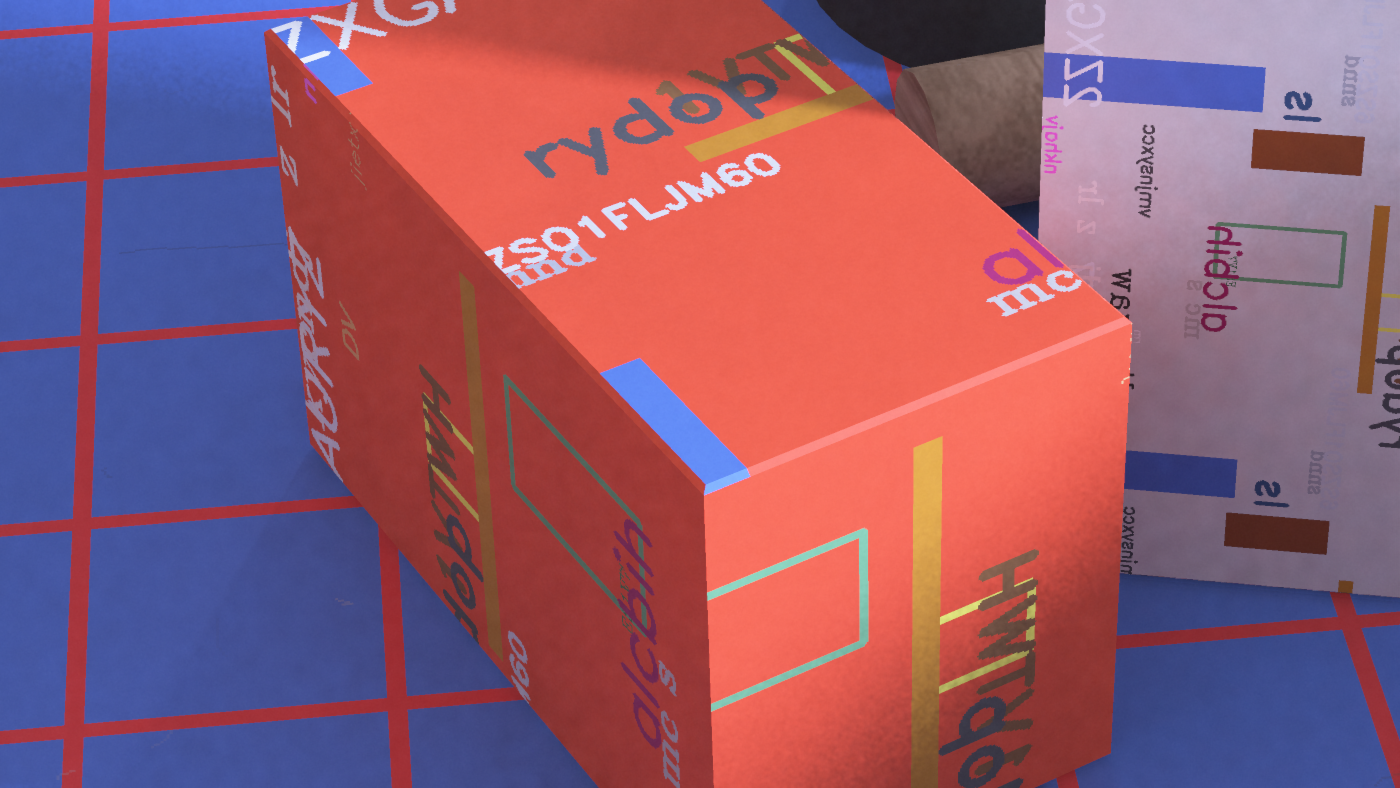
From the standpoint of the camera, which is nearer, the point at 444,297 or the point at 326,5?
the point at 444,297

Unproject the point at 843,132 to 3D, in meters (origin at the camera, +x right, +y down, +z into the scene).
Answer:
(0.019, -0.035, 0.542)

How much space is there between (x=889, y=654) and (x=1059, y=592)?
1.06 inches

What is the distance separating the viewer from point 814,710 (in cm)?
51.7

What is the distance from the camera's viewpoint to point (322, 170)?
566 mm

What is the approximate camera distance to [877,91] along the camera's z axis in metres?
0.687

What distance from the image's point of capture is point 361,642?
1.899 ft

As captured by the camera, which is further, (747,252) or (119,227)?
(119,227)

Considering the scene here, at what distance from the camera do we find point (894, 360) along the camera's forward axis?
0.503m

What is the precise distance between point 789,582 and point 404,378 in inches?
3.43

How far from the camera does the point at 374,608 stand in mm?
585

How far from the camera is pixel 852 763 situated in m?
0.527

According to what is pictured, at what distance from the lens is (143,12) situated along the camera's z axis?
71.2 centimetres

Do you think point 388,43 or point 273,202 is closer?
point 388,43

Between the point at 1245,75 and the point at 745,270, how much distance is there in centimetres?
7.2

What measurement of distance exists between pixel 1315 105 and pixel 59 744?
19.6cm

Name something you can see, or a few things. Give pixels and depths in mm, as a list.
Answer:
- box [705,392]: 499 mm

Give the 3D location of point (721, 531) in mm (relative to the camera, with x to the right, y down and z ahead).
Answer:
(3, 17, 489)
